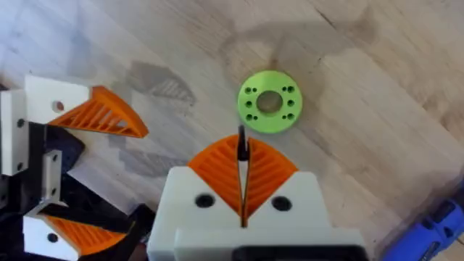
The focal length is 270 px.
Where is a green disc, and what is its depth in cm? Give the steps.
Position in the image: (268, 117)
Endpoints: (238, 101), (301, 101)
Apparent size = 301 - 238 = 63 px
Physical size ≈ 8.8 cm
Depth = focal length · physical size / apparent size = 270 · 8.8 / 63 = 37.7 cm
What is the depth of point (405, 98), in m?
0.37
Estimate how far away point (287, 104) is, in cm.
37.2
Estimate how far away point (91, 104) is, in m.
0.22
